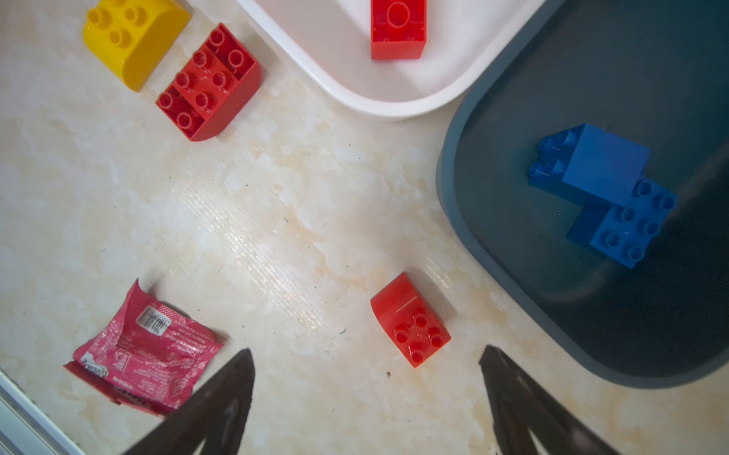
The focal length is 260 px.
Operator: Seen from behind a backlit sign showing this photo, does the blue brick at [588, 166] appear to the left or right of the red lego at [216, 82]?
Robot: Left.
Operator: In image coordinates where y increases downward, which object has the smaller y value: the blue brick at [588, 166] or the red lego at [216, 82]?
Robot: The red lego.
Operator: Which way, left or right, should the view swing so the shot moves off the blue brick at [588, 166] and onto the red lego at [216, 82]?
Robot: Left.
